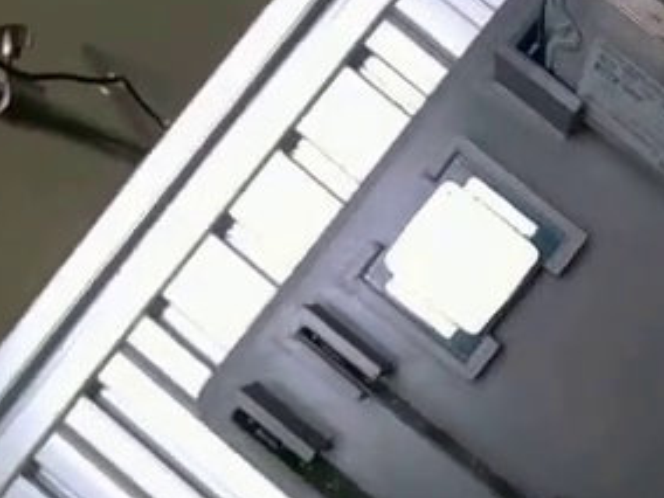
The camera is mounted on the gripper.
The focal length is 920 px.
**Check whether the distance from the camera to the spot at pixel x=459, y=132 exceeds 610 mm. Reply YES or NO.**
NO

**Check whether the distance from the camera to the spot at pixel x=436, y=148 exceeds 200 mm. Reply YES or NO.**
YES

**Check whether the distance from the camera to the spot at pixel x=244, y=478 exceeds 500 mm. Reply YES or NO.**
NO

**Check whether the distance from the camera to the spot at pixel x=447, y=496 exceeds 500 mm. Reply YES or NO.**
NO

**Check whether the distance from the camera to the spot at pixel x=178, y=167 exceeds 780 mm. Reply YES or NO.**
NO

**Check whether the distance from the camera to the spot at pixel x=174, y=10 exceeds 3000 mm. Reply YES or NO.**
NO

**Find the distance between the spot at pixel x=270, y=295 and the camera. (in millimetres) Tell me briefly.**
In this image, the depth of the spot at pixel x=270, y=295 is roughly 343 mm.

